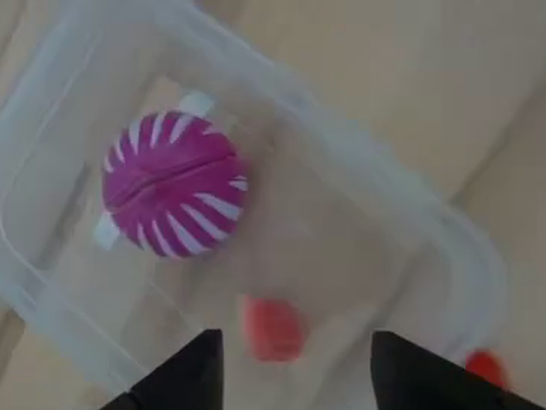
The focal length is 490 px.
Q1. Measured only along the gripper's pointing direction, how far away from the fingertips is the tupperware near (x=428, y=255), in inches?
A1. 3.4

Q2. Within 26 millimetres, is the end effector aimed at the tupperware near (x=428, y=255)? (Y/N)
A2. N.

